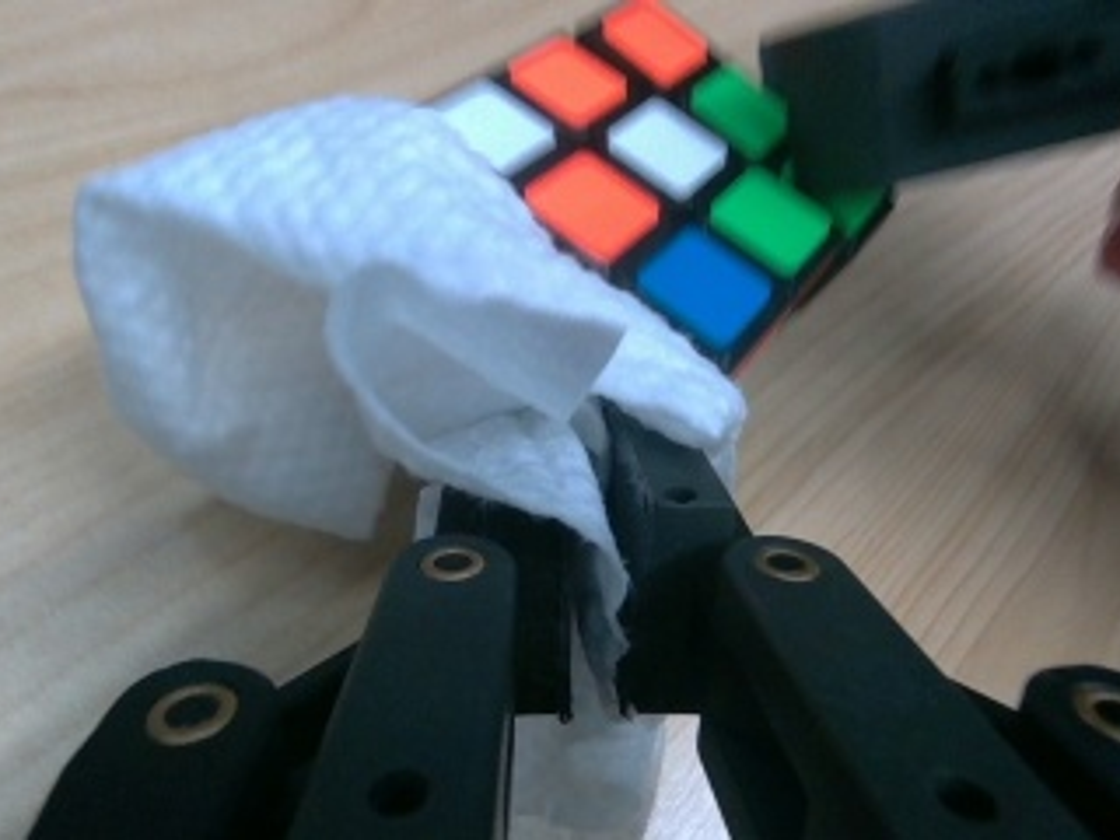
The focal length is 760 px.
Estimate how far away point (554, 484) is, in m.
0.079
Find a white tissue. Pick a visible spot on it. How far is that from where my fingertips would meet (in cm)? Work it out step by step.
Where the fingertips would meet: pixel (568, 471), depth ≈ 11.4 cm
White tissue: pixel (351, 323), depth ≈ 7.4 cm
Forward = object depth − fingertip depth = 7.4 − 11.4 = -4.0 cm
Right of the fingertips ≈ -2.4 cm
Down from the fingertips ≈ -1.7 cm
Distance = √(forward² + right² + down²) = √((-4.0)² + (-2.4)² + (-1.7)²) = 5.0 cm
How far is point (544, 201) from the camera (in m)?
0.100
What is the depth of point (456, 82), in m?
0.195
